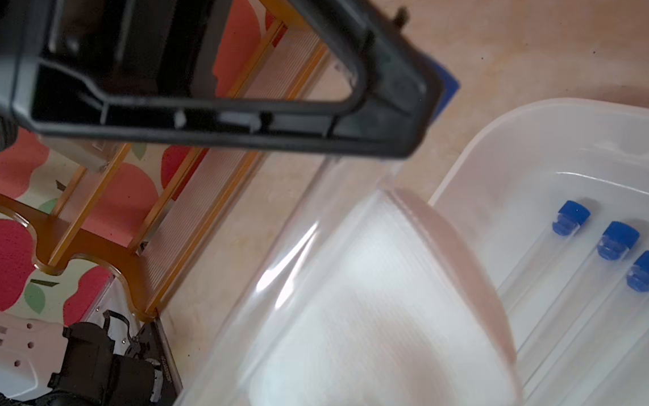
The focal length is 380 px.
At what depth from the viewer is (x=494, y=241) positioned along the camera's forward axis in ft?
0.993

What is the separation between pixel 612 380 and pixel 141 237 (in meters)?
0.656

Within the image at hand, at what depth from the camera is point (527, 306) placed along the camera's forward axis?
27.1 centimetres

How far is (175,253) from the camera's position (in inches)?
22.59

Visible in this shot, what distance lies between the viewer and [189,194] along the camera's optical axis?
64.0 centimetres

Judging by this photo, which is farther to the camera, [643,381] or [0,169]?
[0,169]

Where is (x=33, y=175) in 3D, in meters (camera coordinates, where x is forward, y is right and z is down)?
(0.577, -0.474, -0.041)

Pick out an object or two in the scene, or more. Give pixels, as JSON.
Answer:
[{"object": "white cloth", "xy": [378, 336]}]

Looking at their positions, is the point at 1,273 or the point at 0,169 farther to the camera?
the point at 1,273

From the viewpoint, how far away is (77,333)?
39.6cm

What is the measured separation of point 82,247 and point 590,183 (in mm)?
634

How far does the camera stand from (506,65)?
371 mm

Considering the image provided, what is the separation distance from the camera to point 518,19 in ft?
1.264

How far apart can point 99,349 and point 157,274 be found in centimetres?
17.7

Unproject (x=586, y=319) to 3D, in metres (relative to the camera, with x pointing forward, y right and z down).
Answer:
(0.248, 0.158, 0.067)

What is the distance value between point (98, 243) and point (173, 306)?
0.192 m

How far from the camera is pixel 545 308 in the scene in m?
0.264
